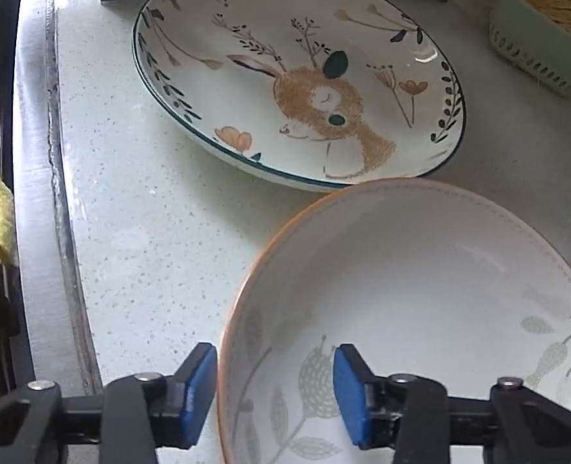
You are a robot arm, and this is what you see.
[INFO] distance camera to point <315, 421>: 0.167 m
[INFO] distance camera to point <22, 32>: 0.241 m
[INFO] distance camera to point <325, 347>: 0.181 m
